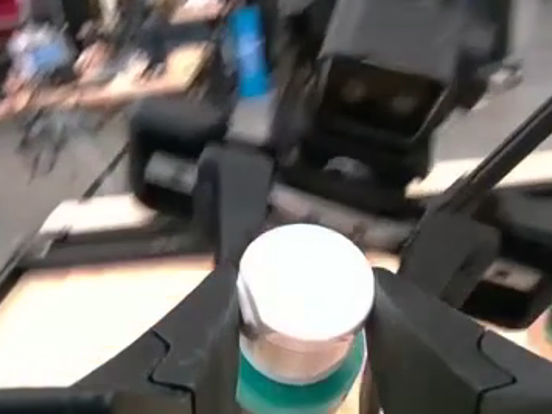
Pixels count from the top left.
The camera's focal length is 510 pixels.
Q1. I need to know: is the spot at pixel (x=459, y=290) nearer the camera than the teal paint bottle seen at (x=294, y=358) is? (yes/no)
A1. No

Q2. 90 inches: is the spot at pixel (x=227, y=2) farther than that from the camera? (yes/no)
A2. Yes

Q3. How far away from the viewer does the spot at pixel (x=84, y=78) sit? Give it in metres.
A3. 1.960 metres

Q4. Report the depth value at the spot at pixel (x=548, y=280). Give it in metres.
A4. 0.198 metres

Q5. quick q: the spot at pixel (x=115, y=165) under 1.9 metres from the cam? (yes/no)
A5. No

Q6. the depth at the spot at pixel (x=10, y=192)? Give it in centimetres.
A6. 316.9 centimetres

